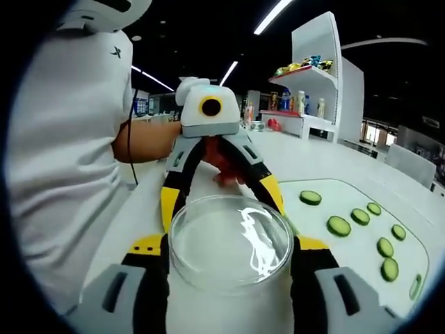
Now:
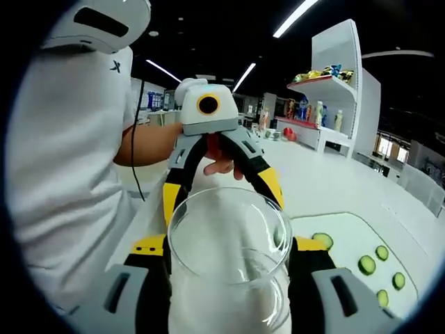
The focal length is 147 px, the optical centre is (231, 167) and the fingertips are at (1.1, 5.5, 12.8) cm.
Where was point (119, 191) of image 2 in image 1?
[115, 175]
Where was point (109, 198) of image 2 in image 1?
[106, 179]
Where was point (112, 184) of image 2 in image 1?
[108, 166]
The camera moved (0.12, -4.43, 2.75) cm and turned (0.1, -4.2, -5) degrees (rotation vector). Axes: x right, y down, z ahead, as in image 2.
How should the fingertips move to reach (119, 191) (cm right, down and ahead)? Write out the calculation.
Same point in image 1: (115, 175)
Lens distortion: too large to triangulate
Depth by eye ≈ 18.6 cm
Right of the camera ≈ -18.3 cm
Down from the camera ≈ 3.9 cm
From the fingertips = (right, down, depth) - fingertips = (-18.3, 3.9, 18.6) - (1.1, 5.5, 12.8) = (-19.4, -1.6, 5.8) cm
Between the fingers? no
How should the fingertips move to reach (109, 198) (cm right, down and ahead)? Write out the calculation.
Same point in image 1: (106, 179)
Lens distortion: too large to triangulate
Depth by eye ≈ 15.1 cm
Right of the camera ≈ -17.2 cm
Down from the camera ≈ 4.4 cm
From the fingertips = (right, down, depth) - fingertips = (-17.2, 4.4, 15.1) - (1.1, 5.5, 12.8) = (-18.3, -1.1, 2.3) cm
Between the fingers? no
